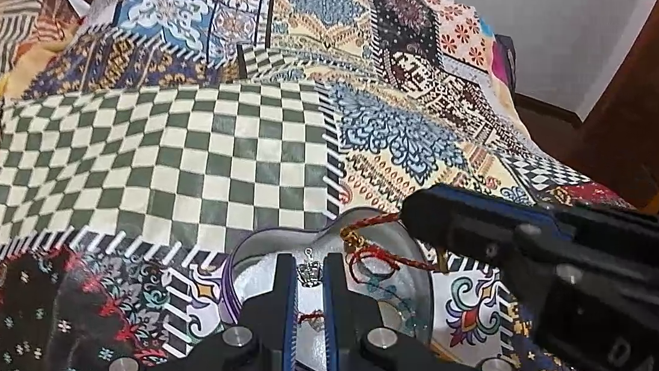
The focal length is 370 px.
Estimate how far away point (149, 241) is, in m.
0.175
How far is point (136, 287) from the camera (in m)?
0.160
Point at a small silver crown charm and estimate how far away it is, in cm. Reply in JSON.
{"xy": [309, 272], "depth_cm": 17.7}
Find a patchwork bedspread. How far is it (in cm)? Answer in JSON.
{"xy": [179, 93], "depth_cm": 24.0}
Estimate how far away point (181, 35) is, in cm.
40.4
